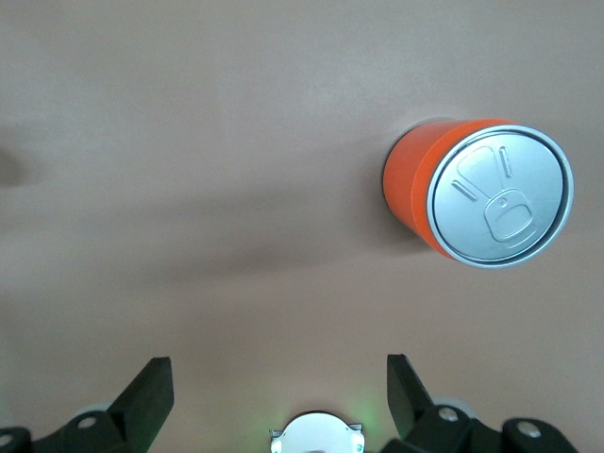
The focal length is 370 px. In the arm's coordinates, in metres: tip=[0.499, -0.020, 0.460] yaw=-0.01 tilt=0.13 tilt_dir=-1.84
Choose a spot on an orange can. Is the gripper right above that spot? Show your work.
Orange can: pixel (481, 188)
Where the gripper would land: (304, 196)
Gap right in the image ≈ 0.206 m
Gap up in the image ≈ 0.038 m
Image right, in the arm's axes = (cos(yaw), sin(yaw)) = (cos(-0.01), sin(-0.01)) = (1.000, -0.010)
Image up, in the arm's axes = (-sin(yaw), cos(yaw)) = (0.010, 1.000)
Move = gap right × image right + gap up × image up = 0.206 × (1.000, -0.010) + 0.038 × (0.010, 1.000) = (0.206, 0.036) m
Target = tip + move = (0.499, -0.020) + (0.206, 0.036) = (0.705, 0.016) m
Distance to move = √(0.206² + 0.036²) = 0.209 m
Lined up (within 0.02 m)? 0.209 ≥ 0.02, so no
